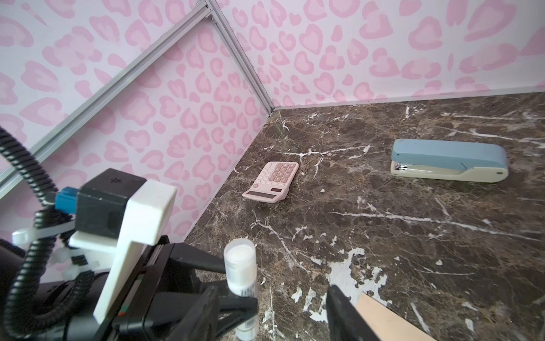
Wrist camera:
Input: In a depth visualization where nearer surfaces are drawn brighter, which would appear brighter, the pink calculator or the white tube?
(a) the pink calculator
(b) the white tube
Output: b
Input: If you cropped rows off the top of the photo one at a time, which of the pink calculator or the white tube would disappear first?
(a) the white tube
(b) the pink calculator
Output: b
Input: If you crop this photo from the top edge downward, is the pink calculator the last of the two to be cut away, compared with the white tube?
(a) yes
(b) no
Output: b
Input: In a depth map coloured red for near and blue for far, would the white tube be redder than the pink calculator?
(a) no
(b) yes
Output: b
